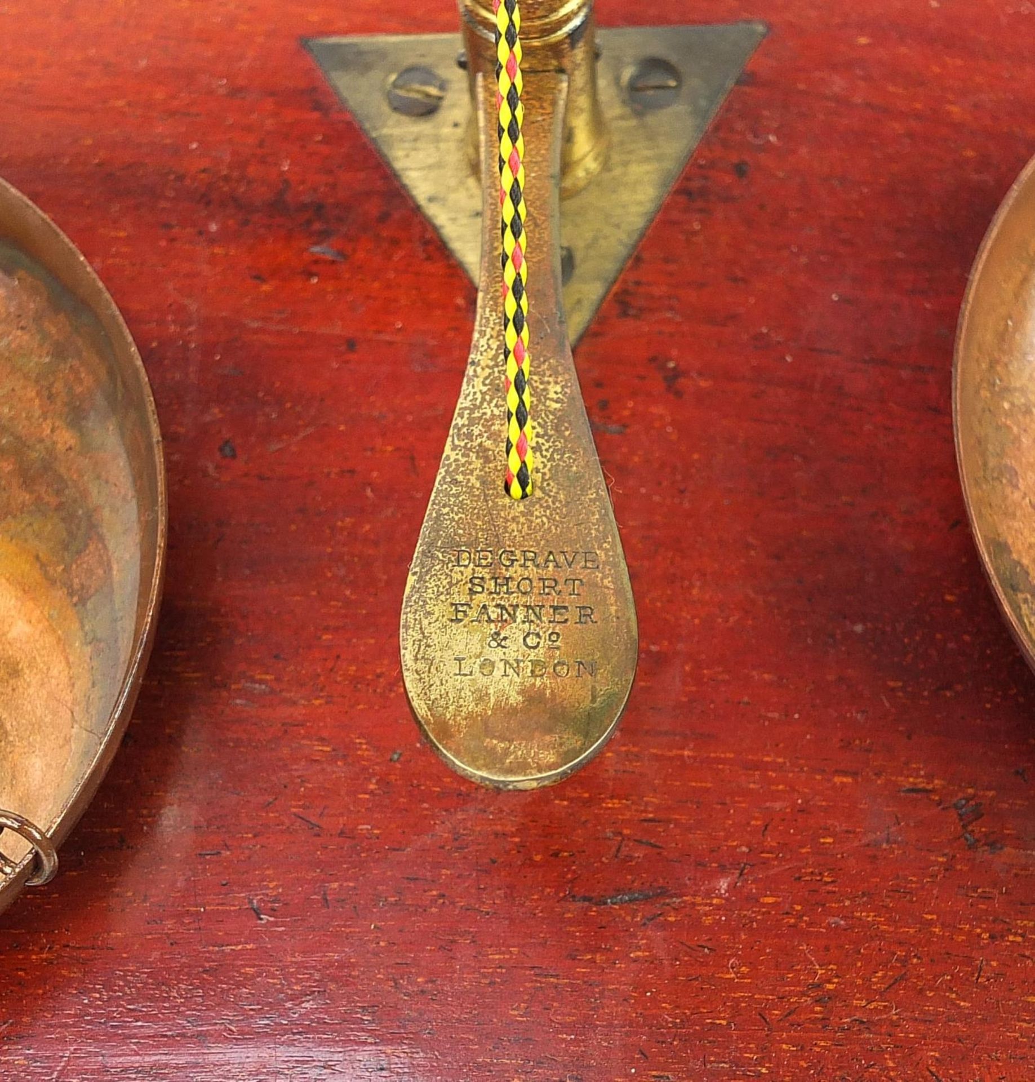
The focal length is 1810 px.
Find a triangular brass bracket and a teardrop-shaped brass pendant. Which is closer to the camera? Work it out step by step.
Triangular brass bracket: at (627, 114), depth ≈ 26.8 cm
Teardrop-shaped brass pendant: at (524, 557), depth ≈ 22.2 cm
Compare the depths: 22.2 < 26.8
Answer: teardrop-shaped brass pendant
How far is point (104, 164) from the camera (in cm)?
26.9
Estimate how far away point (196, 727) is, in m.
0.24
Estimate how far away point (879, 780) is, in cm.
23.2
